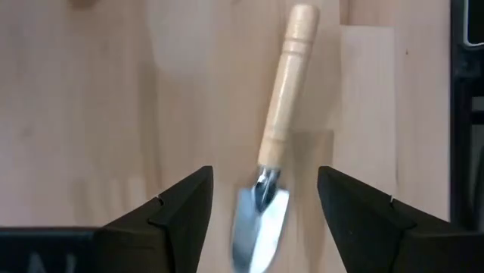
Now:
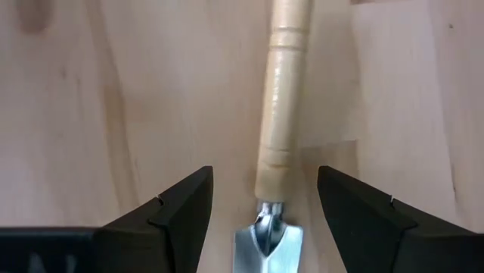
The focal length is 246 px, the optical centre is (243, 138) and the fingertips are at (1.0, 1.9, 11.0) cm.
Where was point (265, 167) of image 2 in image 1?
[268, 143]
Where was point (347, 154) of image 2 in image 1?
[327, 140]
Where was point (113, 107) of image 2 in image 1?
[147, 83]
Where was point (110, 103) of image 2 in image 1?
[145, 79]
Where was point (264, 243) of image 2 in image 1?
[260, 203]
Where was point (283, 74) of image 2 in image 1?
[290, 73]
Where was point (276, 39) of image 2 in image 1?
[288, 45]
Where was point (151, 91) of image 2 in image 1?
[181, 73]
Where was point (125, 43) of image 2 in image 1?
[162, 30]
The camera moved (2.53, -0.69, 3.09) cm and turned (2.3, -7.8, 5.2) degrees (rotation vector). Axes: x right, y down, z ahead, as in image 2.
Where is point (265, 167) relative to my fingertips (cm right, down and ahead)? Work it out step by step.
Same point in image 1: (268, 143)
Lens distortion: small
Corrected for the turn = (268, 143) rotated by (-2.3, 7.8, -5.2) degrees = (303, 149)
Disparity in x = 303 − 265 = 38 px
Pixels from centre = 303 − 243 = 60 px
Depth = (focal length × move right − pixels from centre × move ahead) / disparity = (246 × 2.53 − 60 × 3.09) / 38 = (622.38 − 185.4) / 38 = 436.98 / 38 = 11.5 cm
Right of the camera = (x − centre x) × depth / focal length = (265 − 243) × 11.5 / 246 = 1.0 cm
Down from the camera = (y − centre y) × depth / focal length = (167 − 138) × 11.5 / 246 = 1.4 cm
From the fingertips = (right, down, depth) − fingertips = (1.0, 1.4, 11.5) − (1.0, 1.9, 11.0) = (0.0, -0.5, 0.5) cm
Is that point where the fingertips would close? maybe
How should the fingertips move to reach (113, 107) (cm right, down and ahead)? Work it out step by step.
Same point in image 1: (147, 83)
Lens distortion: small
Corrected for the turn = (147, 83) rotated by (-2.3, 7.8, -5.2) degrees = (181, 102)
Disparity in x = 181 − 113 = 68 px
Pixels from centre = 181 − 243 = -62 px
Depth = (focal length × move right − pixels from centre × move ahead) / disparity = (246 × 2.53 − (-62) × 3.09) / 68 = (622.38 − (-191.58)) / 68 = 813.96 / 68 = 12.0 cm
Right of the camera = (x − centre x) × depth / focal length = (113 − 243) × 12.0 / 246 = -6.3 cm
Down from the camera = (y − centre y) × depth / focal length = (107 − 138) × 12.0 / 246 = -1.5 cm
From the fingertips = (right, down, depth) − fingertips = (-6.3, -1.5, 12.0) − (1.0, 1.9, 11.0) = (-7.3, -3.4, 1.0) cm
Is that point where the fingertips would close? no
